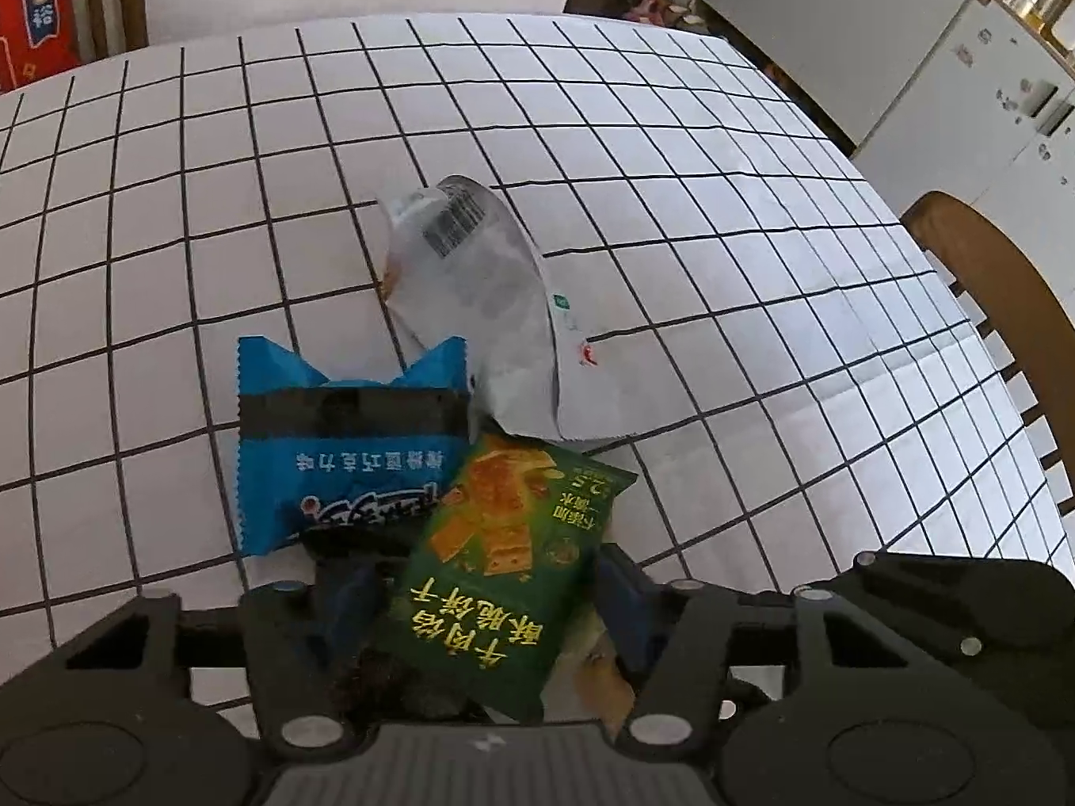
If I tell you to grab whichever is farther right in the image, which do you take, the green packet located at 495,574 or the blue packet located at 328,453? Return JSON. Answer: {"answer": "the green packet"}
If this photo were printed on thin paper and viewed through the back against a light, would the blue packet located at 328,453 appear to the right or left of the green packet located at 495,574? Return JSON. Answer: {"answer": "right"}
